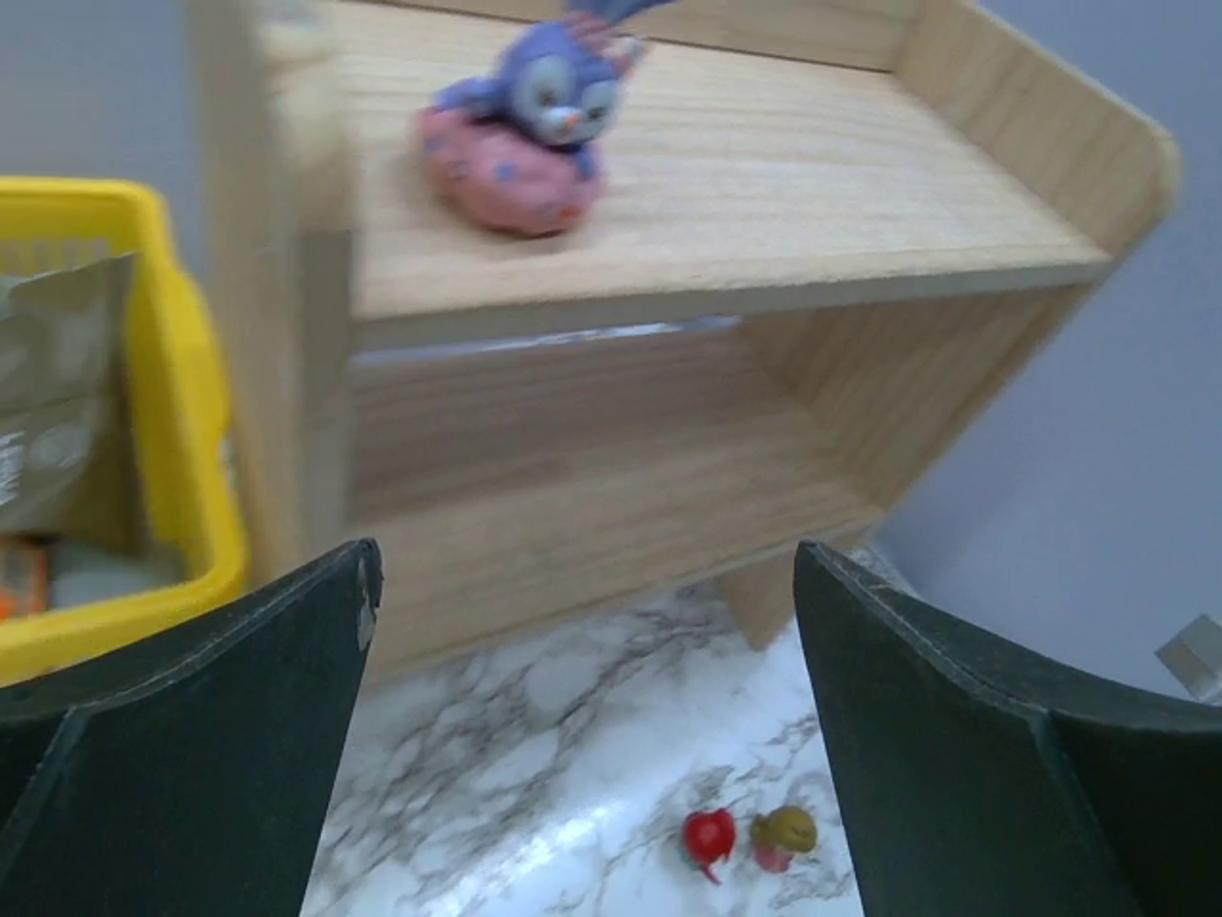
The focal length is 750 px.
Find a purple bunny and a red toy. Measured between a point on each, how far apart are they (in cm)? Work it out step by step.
Purple bunny: at (554, 86), depth ≈ 19.6 cm
Red toy: at (711, 835), depth ≈ 51.0 cm
Offset in the image plane ≈ 36.2 cm
Depth offset = 51.0 - 19.6 = 31.4 cm
Distance = √(offset in the image plane² + depth offset²) = √(36.2² + 31.4²) = 47.9 cm
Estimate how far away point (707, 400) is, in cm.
54.6
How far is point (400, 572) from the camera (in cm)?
38.4
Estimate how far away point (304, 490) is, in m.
0.228
